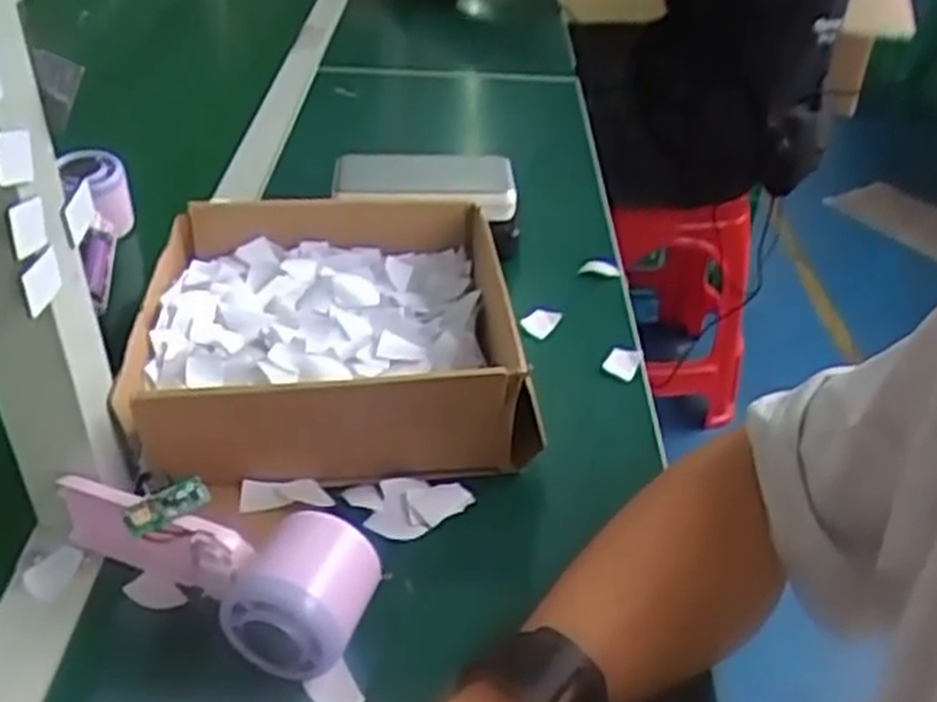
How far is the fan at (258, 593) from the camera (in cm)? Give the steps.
Opposite edges: (59, 477), (355, 627)
True size ~ 15.9 cm
Size in pixels = sqrt((355 - 59)**2 + (627 - 477)**2) = 332 px
Focal length ~ 930 px
Depth = focal length * true size / size in pixels = 930 * 15.9 / 332 = 44.5 cm
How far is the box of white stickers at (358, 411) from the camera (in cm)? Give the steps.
Opposite edges: (110, 403), (539, 406)
True size ~ 27.0 cm
Size in pixels = sqrt((539 - 110)**2 + (406 - 403)**2) = 429 px
Depth = focal length * true size / size in pixels = 930 * 27.0 / 429 = 58.5 cm
